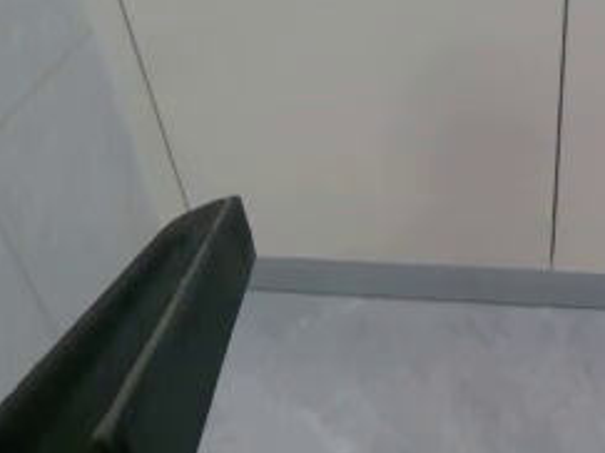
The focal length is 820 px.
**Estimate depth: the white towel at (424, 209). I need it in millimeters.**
can't see any white towel

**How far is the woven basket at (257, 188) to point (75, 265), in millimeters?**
woven basket not visible

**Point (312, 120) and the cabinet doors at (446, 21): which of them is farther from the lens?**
point (312, 120)

